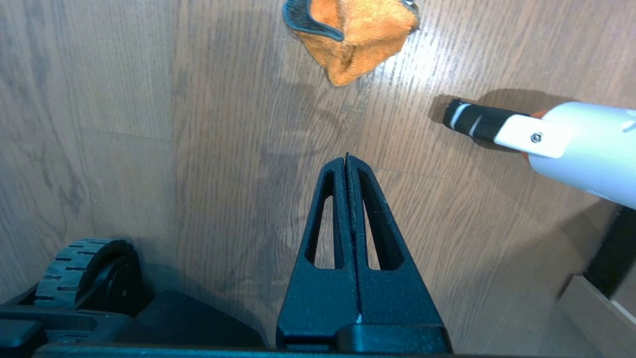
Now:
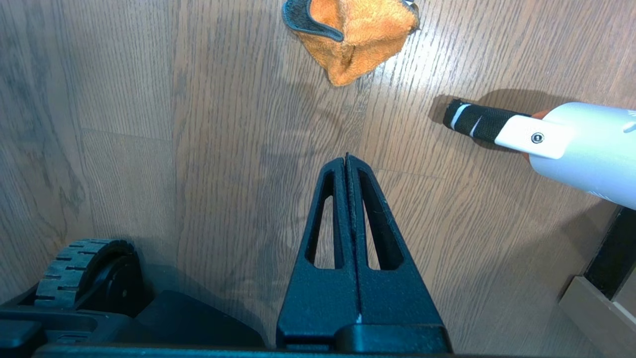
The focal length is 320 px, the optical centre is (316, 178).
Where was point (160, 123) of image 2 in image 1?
[160, 123]
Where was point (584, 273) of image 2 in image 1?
[583, 273]
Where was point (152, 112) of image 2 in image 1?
[152, 112]
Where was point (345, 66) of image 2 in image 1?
[345, 66]
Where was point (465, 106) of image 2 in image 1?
[464, 106]
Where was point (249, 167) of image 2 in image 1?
[249, 167]
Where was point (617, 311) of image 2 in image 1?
[616, 310]
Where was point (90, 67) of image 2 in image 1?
[90, 67]
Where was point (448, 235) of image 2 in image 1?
[448, 235]
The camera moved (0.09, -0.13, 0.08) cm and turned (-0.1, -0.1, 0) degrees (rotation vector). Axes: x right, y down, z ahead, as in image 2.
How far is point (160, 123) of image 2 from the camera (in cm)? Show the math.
Match in image 1: (160, 123)
Lens distortion: small
Corrected for the turn = (160, 123) rotated by (0.1, 0.1, 0) degrees = (161, 122)
Shift in x = 161 - 160 = 1 px, too small to triangulate
Depth ≈ 42.8 cm
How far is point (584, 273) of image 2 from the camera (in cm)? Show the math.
Match in image 1: (583, 273)
Lens distortion: too large to triangulate
Depth ≈ 49.9 cm
